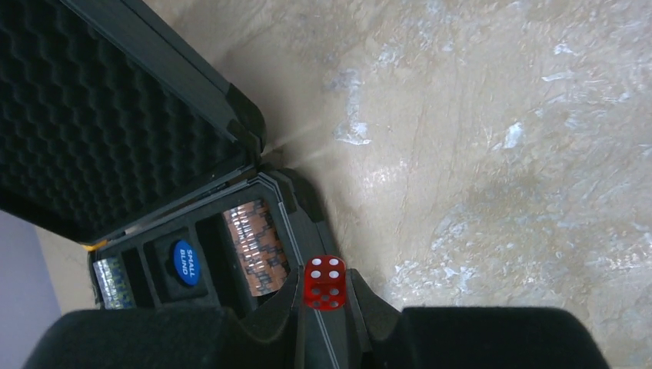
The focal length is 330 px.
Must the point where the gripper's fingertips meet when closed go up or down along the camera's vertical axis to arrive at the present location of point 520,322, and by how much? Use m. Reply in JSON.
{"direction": "up", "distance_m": 0.023}

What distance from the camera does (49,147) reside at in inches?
11.81

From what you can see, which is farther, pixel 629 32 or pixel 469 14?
pixel 469 14

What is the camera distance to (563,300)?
204 millimetres

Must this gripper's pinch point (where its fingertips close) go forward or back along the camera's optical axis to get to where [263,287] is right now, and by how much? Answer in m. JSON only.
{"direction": "forward", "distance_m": 0.096}

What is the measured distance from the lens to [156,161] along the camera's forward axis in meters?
0.291

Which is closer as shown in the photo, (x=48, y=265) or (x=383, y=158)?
(x=383, y=158)

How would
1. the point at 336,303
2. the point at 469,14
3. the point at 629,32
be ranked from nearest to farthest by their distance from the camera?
the point at 336,303 → the point at 629,32 → the point at 469,14

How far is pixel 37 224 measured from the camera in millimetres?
384

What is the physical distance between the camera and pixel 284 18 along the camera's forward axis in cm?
27.6

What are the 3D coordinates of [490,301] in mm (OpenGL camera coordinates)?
(108, -77, -227)

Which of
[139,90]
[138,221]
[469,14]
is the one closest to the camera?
[469,14]

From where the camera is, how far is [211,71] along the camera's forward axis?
0.732 ft

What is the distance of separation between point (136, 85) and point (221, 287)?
0.181 m

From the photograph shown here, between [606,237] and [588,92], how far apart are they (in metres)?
0.082

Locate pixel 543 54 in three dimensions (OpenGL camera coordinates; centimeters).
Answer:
(12.1, 7.6, -18.8)

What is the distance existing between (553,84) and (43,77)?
13.15 inches

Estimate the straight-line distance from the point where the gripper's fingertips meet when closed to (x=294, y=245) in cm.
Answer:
9.9

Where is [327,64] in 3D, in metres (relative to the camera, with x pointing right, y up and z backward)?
(-0.004, 0.098, -0.262)

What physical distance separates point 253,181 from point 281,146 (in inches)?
2.32

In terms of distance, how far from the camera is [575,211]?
19.3 centimetres

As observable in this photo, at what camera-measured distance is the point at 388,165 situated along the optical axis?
0.817 ft

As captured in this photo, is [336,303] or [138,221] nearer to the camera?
[336,303]

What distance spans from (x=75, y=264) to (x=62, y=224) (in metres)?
0.256

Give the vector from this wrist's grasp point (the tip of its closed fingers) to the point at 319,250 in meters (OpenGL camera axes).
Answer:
(-0.007, -0.012, -0.114)

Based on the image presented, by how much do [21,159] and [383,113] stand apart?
349mm

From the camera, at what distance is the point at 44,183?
0.351 metres
